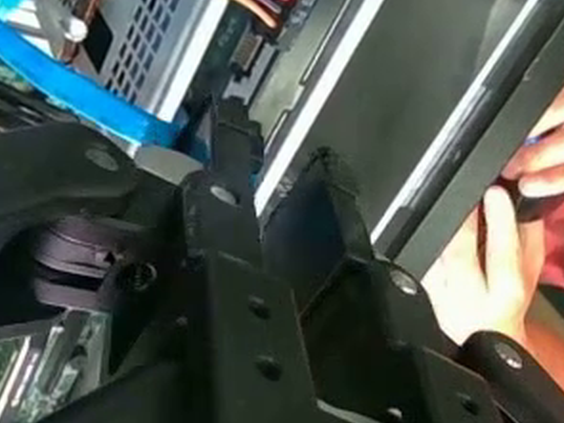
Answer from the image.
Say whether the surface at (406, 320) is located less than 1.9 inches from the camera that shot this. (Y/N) N
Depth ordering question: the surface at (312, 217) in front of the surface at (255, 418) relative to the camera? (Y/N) N
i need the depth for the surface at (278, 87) 8.3 inches
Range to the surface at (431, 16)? 10.2 inches
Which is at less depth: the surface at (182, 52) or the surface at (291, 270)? the surface at (291, 270)
